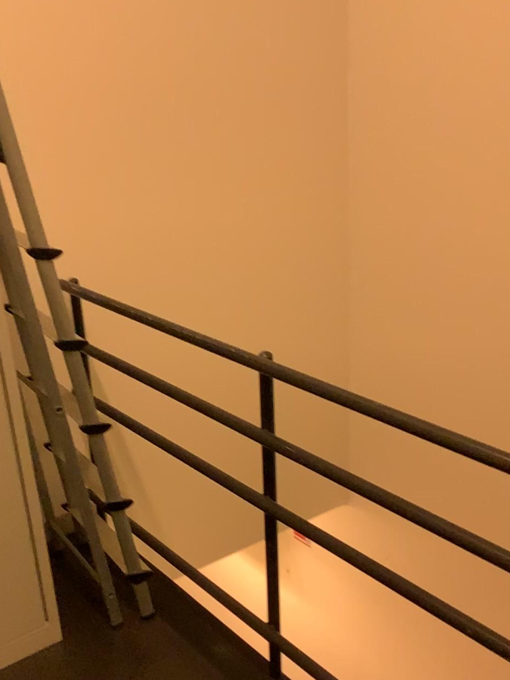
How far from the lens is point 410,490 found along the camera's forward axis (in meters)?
3.33

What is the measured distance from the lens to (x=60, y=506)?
2459 millimetres

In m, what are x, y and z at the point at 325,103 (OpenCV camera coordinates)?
(0.25, -0.86, 3.23)

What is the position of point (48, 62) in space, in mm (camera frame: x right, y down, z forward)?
(-598, -801, 2524)

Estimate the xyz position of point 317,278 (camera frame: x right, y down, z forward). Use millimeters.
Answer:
(241, -239, 3420)

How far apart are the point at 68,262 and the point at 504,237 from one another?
138 cm

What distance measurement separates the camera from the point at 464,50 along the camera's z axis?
2794 millimetres

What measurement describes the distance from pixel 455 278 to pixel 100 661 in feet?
5.61

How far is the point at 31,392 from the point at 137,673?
82cm

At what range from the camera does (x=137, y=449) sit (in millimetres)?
3060

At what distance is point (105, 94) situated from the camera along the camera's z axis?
8.74 ft

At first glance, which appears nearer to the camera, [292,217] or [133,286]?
[133,286]

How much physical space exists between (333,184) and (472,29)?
2.56 ft

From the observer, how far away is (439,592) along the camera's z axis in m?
3.11

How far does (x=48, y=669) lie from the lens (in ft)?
7.41

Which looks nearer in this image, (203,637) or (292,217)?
(203,637)

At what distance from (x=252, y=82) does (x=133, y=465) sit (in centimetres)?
140

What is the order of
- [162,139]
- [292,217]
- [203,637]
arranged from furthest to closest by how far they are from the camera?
[292,217], [162,139], [203,637]

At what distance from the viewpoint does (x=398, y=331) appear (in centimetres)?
330

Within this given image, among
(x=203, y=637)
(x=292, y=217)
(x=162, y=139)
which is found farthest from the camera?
(x=292, y=217)

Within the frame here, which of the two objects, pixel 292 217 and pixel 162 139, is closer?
pixel 162 139

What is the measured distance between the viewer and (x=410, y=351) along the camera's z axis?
327 centimetres

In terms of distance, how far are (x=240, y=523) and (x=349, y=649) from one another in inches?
36.6
